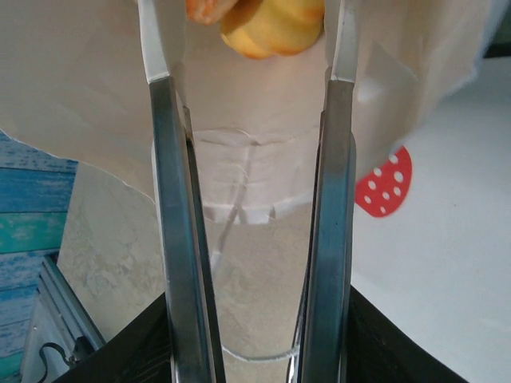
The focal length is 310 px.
**Question:** In the image, going from the golden bun to the red strawberry at (385, 182), is the direction up or down?
**Answer:** down

**Question:** Would a finger opening of 0.015 m be too small for the red strawberry at (385, 182)?
**Answer:** yes

**Question:** Which way, left or right, should the golden bun be dragged across the image to reach the red strawberry at (385, 182)?
**Answer:** right

